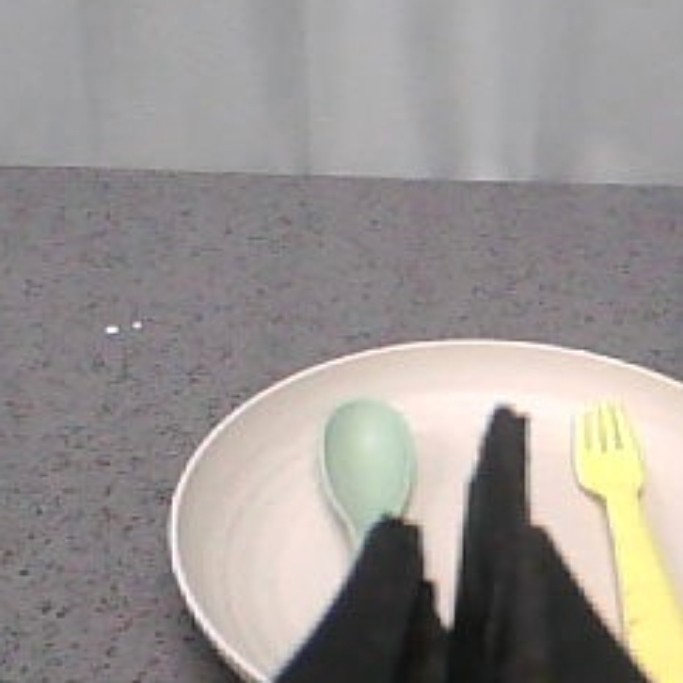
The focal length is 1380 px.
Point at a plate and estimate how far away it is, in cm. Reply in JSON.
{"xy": [261, 554], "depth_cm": 47.9}
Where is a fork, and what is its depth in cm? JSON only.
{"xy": [605, 452], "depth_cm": 53.3}
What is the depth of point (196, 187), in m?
0.76
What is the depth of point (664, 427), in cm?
53.7
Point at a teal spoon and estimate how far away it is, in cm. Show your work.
Pixel: (368, 447)
Edges: (323, 472), (413, 472)
Size in the image = 413 - 323 = 90 px
Real size ≈ 3.3 cm
Depth = focal length * real size / size in the image = 1380 * 3.3 / 90 = 50.6 cm
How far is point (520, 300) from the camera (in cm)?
66.8
